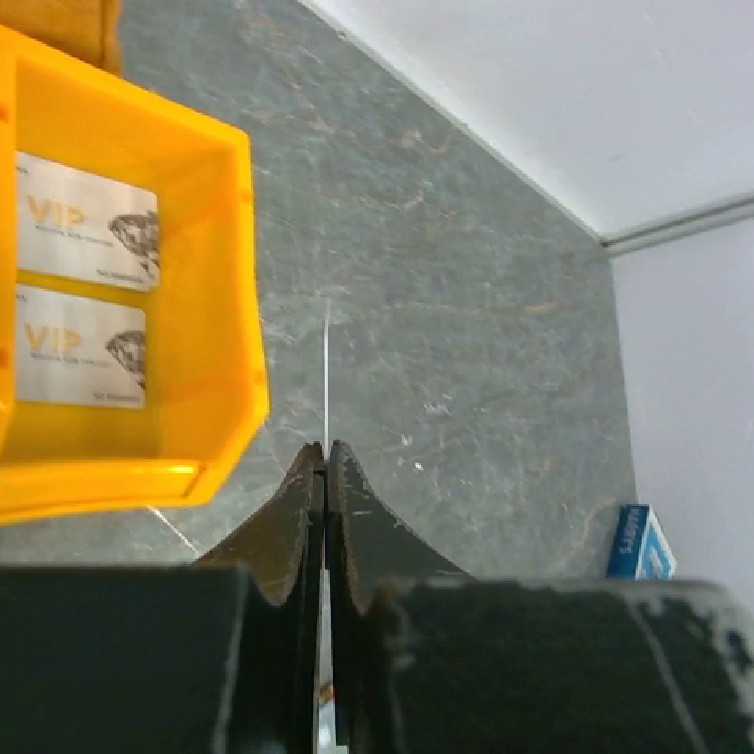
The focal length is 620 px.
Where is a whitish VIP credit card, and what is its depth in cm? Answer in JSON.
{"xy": [79, 346], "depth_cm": 29.9}
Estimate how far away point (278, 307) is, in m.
0.406
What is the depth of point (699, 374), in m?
0.839
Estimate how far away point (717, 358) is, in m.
0.829
